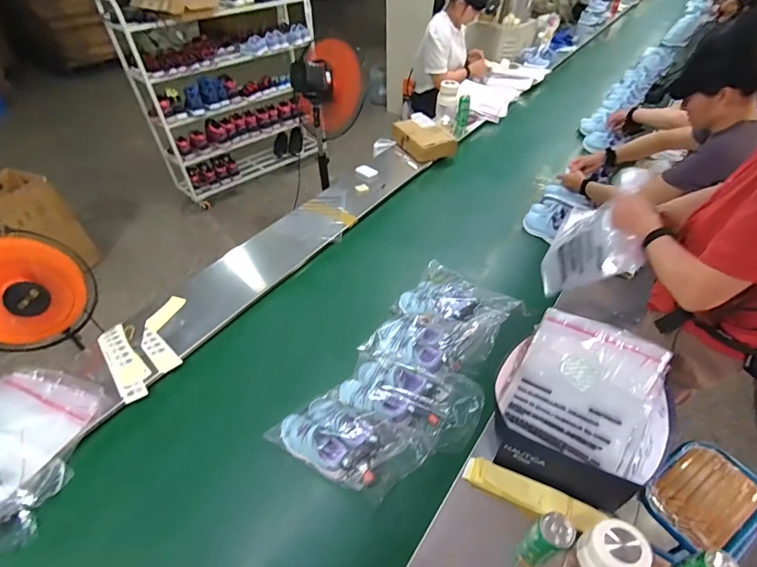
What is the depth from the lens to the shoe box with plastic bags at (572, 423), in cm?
85.8
